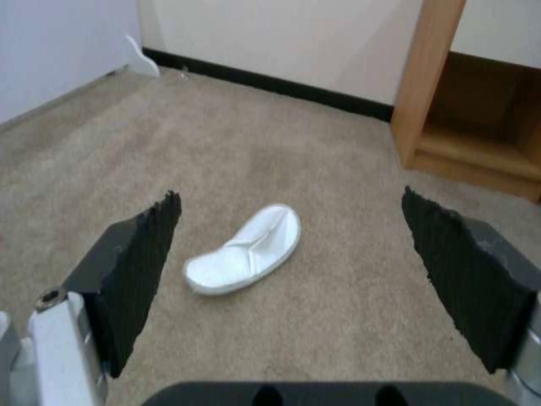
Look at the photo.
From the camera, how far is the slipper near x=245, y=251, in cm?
52.4 cm.
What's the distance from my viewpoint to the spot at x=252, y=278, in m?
0.497 m.
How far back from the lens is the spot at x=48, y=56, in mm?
820 mm.
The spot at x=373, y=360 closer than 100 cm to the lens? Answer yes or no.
Yes.
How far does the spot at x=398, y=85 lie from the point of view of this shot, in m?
1.074 m.
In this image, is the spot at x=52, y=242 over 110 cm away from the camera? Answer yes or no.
No.
